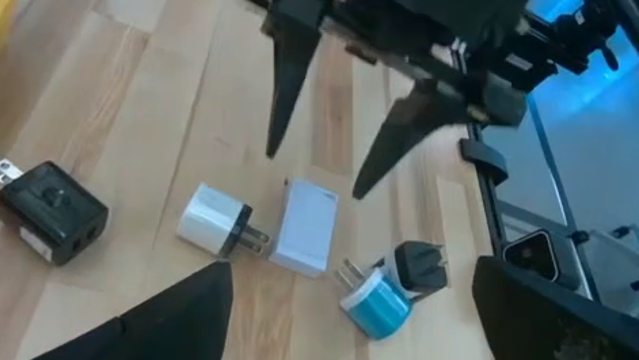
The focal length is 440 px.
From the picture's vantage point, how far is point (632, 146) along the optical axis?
3.03 metres

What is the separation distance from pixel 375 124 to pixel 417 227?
0.357 ft

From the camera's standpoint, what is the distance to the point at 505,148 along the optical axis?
2.39m

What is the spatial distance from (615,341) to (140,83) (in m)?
0.32

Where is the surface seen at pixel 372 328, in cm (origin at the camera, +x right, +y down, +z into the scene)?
(3.3, 9.4, 27.4)

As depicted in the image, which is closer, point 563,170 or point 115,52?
point 115,52

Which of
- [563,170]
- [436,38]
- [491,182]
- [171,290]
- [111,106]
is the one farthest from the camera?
[563,170]

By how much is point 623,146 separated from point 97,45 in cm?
345.4

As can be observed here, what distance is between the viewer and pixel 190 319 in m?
0.08

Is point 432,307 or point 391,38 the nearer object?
point 391,38

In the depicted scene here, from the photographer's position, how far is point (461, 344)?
318 millimetres

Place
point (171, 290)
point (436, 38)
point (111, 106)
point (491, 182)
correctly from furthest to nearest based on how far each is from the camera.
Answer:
point (491, 182), point (111, 106), point (436, 38), point (171, 290)

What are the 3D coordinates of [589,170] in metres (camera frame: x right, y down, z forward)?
(1.600, -0.055, 2.589)

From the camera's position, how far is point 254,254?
0.28 m

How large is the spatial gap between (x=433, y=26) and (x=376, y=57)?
3.9cm

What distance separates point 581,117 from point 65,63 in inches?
129.51

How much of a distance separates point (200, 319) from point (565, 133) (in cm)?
306.5

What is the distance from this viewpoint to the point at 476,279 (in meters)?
0.11

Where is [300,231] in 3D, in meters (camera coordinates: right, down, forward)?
(-0.012, 0.034, 0.289)

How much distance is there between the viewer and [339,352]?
271 millimetres

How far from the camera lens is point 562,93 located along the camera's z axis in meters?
3.02

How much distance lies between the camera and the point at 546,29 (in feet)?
2.35
